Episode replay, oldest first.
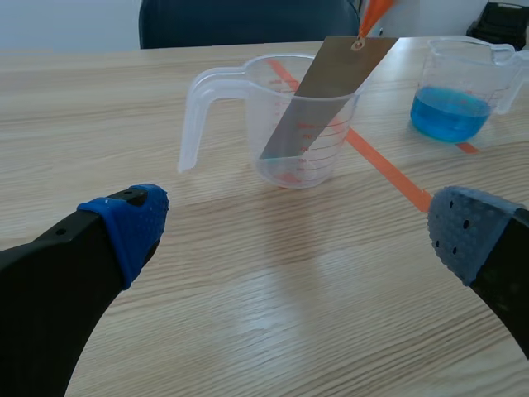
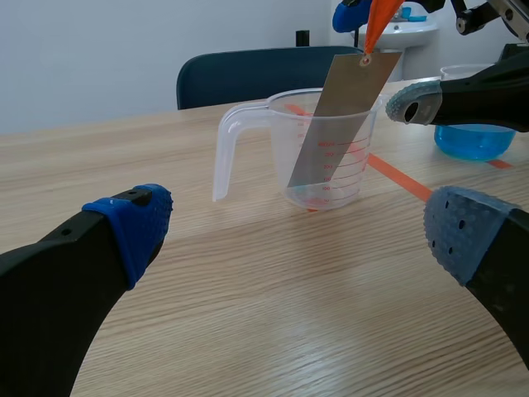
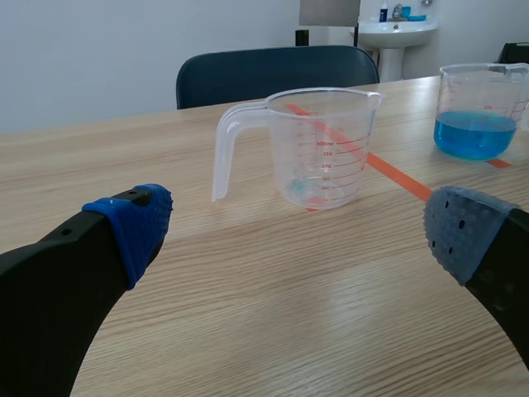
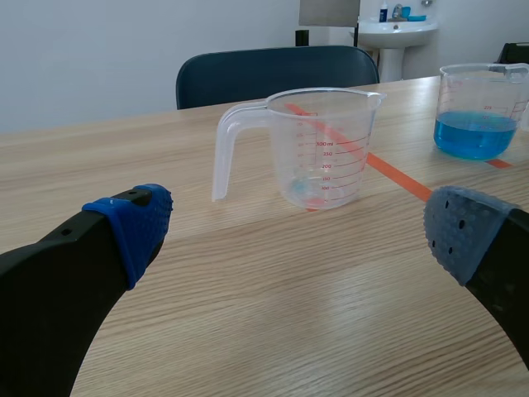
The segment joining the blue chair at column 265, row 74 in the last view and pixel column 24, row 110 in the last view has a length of 122.7 cm.
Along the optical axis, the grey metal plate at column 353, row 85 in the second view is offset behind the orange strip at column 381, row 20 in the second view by 3.4 cm.
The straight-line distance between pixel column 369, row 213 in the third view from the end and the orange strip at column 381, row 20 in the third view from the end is 15.3 cm.
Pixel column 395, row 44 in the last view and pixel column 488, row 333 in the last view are 225.9 cm apart.
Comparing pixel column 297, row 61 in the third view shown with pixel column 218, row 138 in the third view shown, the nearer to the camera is pixel column 218, row 138 in the third view shown.
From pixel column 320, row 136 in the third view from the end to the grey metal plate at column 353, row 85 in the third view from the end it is 4.3 cm.
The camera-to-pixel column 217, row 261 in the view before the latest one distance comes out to 23.5 cm.
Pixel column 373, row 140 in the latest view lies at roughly 41.8 cm from the camera.
